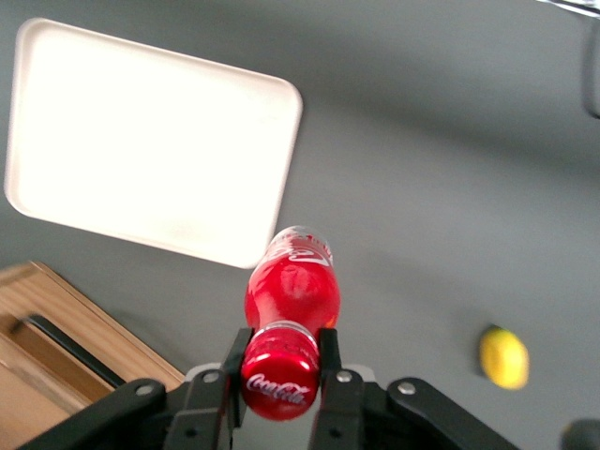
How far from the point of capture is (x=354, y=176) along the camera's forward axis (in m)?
0.501

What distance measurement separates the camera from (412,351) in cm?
54.8

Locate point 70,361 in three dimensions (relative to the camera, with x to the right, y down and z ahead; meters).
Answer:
(-0.281, 0.164, 0.430)

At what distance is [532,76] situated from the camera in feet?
1.568

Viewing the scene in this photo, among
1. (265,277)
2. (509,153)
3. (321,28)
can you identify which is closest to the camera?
(265,277)

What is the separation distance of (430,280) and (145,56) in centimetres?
50.1

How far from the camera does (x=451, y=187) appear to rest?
50.4 cm

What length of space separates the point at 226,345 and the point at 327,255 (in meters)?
0.401

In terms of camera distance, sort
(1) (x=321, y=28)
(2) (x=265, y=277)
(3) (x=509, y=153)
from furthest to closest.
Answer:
(3) (x=509, y=153) > (1) (x=321, y=28) > (2) (x=265, y=277)

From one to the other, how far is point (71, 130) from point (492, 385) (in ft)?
2.374

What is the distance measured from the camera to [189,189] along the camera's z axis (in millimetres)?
504

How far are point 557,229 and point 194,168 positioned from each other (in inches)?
20.58

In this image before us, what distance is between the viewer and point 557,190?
505 millimetres

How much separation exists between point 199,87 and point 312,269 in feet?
1.305

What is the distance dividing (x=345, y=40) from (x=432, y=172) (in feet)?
0.690

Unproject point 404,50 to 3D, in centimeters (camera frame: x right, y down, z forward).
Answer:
(13.1, -23.0, 47.1)

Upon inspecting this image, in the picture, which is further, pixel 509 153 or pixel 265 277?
pixel 509 153

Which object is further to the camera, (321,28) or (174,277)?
(174,277)

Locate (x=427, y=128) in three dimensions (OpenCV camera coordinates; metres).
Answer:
(0.168, -0.132, 0.490)

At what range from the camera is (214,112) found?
19.09 inches

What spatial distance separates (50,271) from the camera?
0.521 meters

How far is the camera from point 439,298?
533 mm

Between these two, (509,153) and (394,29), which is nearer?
(394,29)
